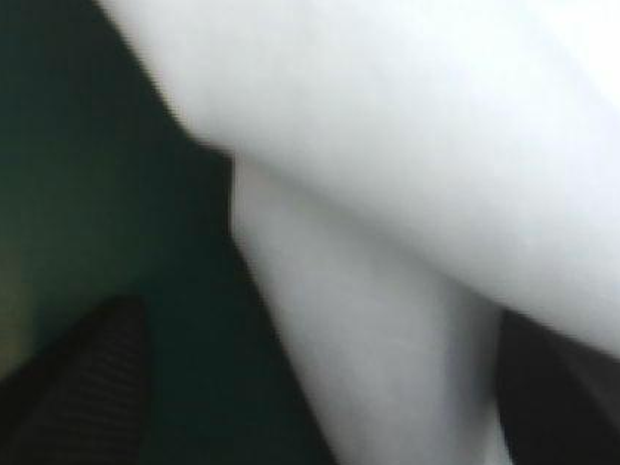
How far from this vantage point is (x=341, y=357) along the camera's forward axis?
11.4cm

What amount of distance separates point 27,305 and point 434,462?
0.224ft

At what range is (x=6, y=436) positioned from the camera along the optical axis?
0.262ft

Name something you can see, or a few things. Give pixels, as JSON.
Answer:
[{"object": "T-shirt", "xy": [477, 85]}]

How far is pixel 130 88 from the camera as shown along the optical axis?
114 mm

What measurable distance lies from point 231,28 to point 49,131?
0.04 meters

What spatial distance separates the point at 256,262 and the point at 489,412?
0.04 meters

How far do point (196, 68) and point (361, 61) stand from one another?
23 millimetres

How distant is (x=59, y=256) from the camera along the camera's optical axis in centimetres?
11.8

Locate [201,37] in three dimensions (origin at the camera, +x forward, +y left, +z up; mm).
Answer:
(97, 15, 26)

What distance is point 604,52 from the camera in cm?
11.0

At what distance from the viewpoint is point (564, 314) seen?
0.10 meters

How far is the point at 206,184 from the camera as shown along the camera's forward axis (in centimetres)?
11.6

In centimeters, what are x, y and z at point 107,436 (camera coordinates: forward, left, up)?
(10.3, 2.7, -2.7)

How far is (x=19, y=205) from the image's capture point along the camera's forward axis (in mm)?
117
